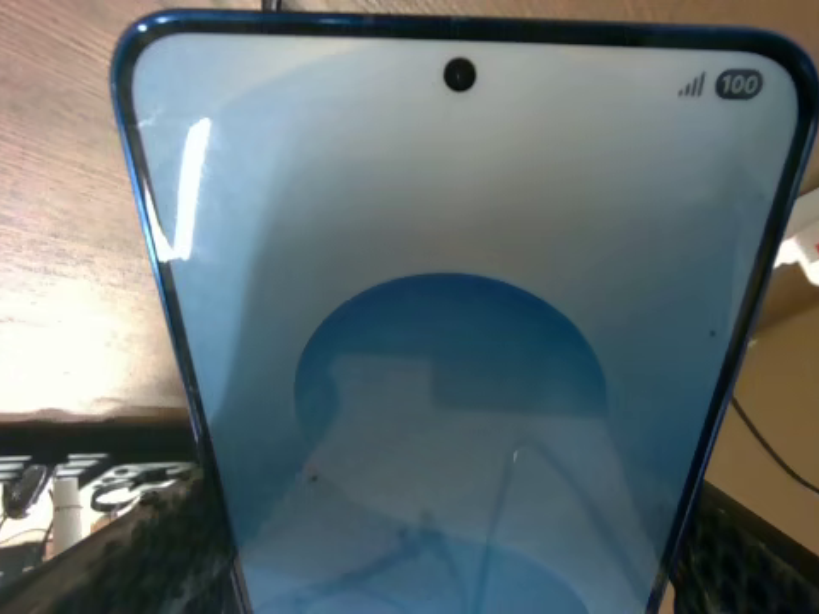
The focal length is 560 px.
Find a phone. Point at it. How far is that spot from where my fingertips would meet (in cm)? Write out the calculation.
Where the fingertips would meet: pixel (453, 504), depth ≈ 9.5 cm
Phone: pixel (464, 203), depth ≈ 6.4 cm
Forward = object depth − fingertip depth = 6.4 − 9.5 = -3.1 cm
Right of the fingertips ≈ 0.2 cm
Down from the fingertips ≈ -4.6 cm
Distance = √(forward² + right² + down²) = √((-3.1)² + 0.2² + (-4.6)²) = 5.6 cm
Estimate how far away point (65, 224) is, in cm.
20.6
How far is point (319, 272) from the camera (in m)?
0.07
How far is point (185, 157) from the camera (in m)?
0.06
